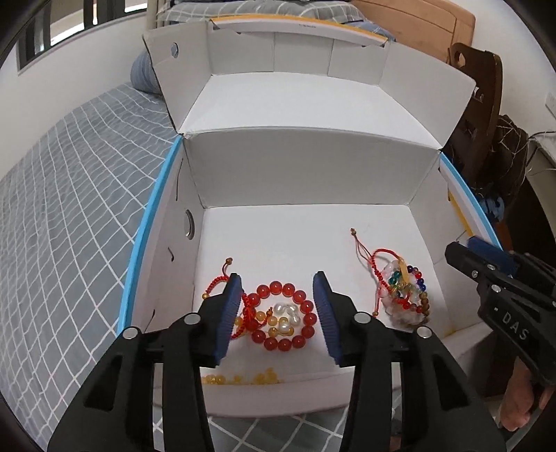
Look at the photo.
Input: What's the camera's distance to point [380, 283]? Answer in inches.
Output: 8.7 inches from the camera.
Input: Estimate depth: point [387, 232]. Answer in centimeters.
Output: That's 27.6 centimeters.
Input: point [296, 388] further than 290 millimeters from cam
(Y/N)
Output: N
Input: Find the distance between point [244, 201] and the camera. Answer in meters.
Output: It's 0.280 meters away.
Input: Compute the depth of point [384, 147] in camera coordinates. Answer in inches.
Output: It's 8.7 inches away.
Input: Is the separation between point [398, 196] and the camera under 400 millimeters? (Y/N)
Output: Y
